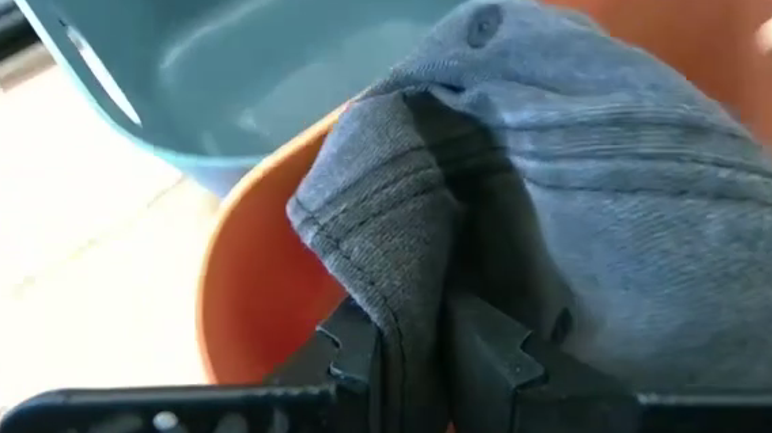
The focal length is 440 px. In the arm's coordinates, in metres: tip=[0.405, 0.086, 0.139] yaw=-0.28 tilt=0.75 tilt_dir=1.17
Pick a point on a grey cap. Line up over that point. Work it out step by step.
Grey cap: at (398, 243)
Going straight down, the gripper lands at: (415, 297)
Gap right in the picture: about -0.008 m
Gap up in the picture: about 0.005 m
Picture right, in the arm's axes = (cos(yaw), sin(yaw)) = (cos(-0.28), sin(-0.28)) = (0.961, -0.276)
Picture up, in the arm's axes = (-sin(yaw), cos(yaw)) = (0.276, 0.961)
Move = gap right * picture right + gap up * picture up = -0.008 * (0.961, -0.276) + 0.005 * (0.276, 0.961) = (-0.006, 0.007) m
Goal = tip + move = (0.405, 0.086) + (-0.006, 0.007) = (0.399, 0.093) m
Distance to move = sqrt((-0.006)^2 + 0.007^2) = 0.009 m
Lined up already (within 0.02 m)? 0.009 < 0.02, so yes
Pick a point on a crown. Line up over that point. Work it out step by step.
Crown: at (643, 121)
Going straight down, the gripper lands at: (415, 297)
Gap right in the picture: about 0.039 m
Gap up in the picture: about 0.027 m
Picture right, in the arm's axes = (cos(yaw), sin(yaw)) = (cos(-0.28), sin(-0.28)) = (0.961, -0.276)
Picture up, in the arm's axes = (-sin(yaw), cos(yaw)) = (0.276, 0.961)
Move = gap right * picture right + gap up * picture up = 0.039 * (0.961, -0.276) + 0.027 * (0.276, 0.961) = (0.045, 0.015) m
Goal = tip + move = (0.405, 0.086) + (0.045, 0.015) = (0.450, 0.101) m
Distance to move = sqrt(0.045^2 + 0.015^2) = 0.047 m
Lined up already (within 0.02 m)? 0.047 >= 0.02, so no
